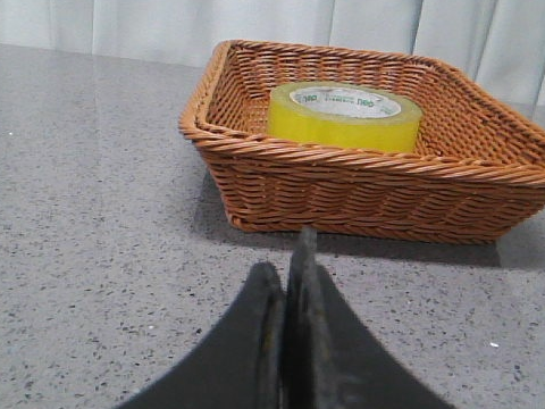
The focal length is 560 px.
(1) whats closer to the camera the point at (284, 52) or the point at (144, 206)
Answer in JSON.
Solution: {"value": "point at (144, 206)"}
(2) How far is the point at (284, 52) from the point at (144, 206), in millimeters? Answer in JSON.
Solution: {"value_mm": 292}
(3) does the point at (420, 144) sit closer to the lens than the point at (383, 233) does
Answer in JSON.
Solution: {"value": false}
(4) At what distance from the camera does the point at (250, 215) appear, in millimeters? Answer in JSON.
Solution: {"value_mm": 331}
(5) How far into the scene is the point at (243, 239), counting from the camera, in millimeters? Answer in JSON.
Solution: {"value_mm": 333}
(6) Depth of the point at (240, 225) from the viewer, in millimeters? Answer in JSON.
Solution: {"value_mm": 338}
